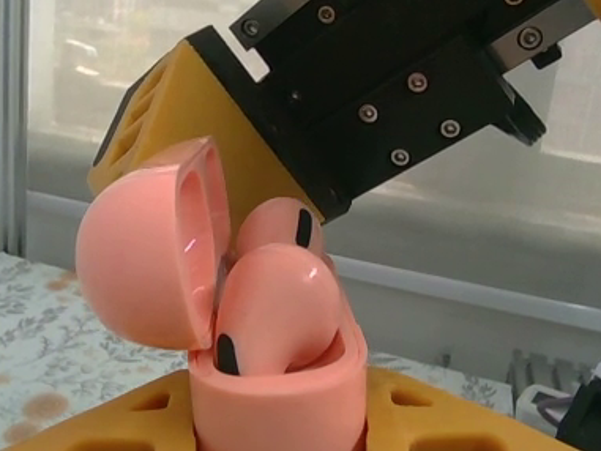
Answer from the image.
When point [262, 227] and point [491, 246] are compared by camera distance, the farther is point [491, 246].
From the look of it, point [204, 218] is 7.8 cm from the camera.
In this image, the depth of point [93, 358] is roughly 66.5 cm.
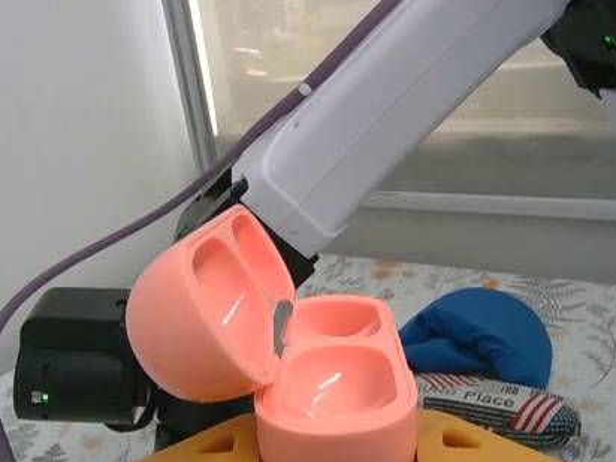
When point [165, 265] and point [438, 239] are compared by camera distance, the farther is point [438, 239].
From the look of it, point [238, 225] is 10.4 cm from the camera.
In this image, the depth of point [195, 429] is roughly 31.7 cm.
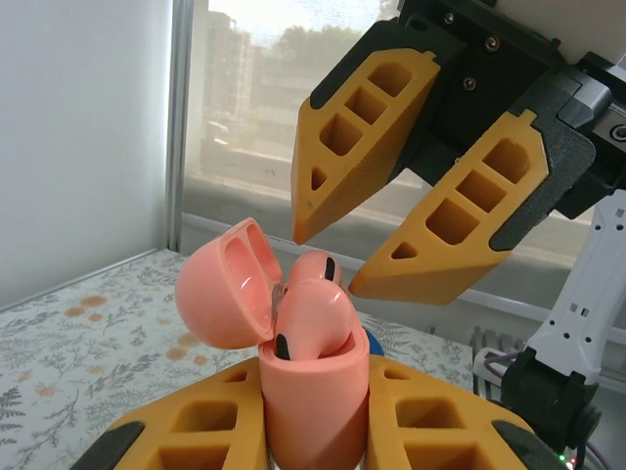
When point [609, 453] and point [280, 231] are compared by camera distance, the farther is point [280, 231].
From the look of it, point [90, 127] is 71.8 cm from the camera.
In this image, the depth of point [74, 418] is roughly 43.2 cm.
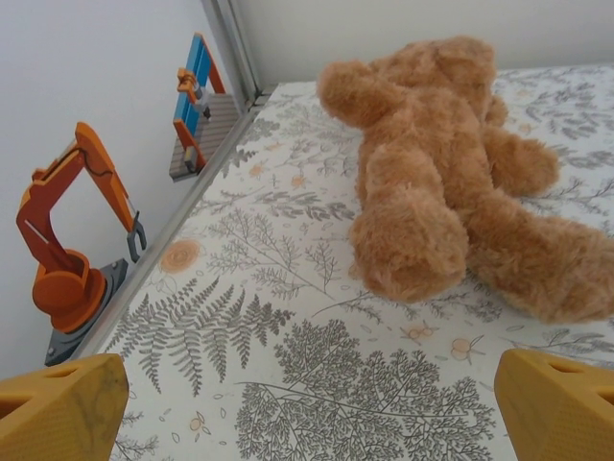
When point [167, 167] and point [100, 376] are compared by camera distance, the farther is point [167, 167].
From the look of it, point [286, 105] is 51.7 cm from the camera.
In this image, the depth of point [518, 225] is roughly 22.5 cm.
